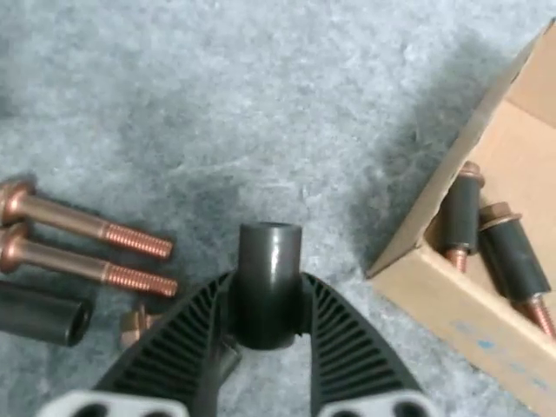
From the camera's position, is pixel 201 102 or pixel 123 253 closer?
pixel 123 253

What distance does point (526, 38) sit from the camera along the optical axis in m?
0.246

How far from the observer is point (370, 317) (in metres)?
0.167

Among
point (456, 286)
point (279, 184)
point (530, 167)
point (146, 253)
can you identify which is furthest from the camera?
point (530, 167)

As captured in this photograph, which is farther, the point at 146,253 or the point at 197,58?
the point at 197,58

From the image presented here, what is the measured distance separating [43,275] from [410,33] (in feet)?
0.742

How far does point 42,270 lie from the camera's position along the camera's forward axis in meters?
0.156

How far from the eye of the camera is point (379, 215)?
7.30 inches

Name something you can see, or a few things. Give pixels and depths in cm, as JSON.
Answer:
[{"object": "black cylindrical sleeve", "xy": [270, 261], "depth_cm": 11.5}]

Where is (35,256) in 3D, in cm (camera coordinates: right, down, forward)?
(-9.6, 1.8, 14.9)

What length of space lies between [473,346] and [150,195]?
0.481 feet

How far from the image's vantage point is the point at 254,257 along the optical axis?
116mm

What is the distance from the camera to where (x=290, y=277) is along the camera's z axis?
118 millimetres

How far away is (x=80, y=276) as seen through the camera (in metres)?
0.152

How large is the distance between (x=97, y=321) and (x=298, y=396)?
0.272ft

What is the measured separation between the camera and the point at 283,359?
0.512 feet

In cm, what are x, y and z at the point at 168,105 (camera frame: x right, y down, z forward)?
(-5.8, -5.0, 19.0)

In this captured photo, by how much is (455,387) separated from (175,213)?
138 mm
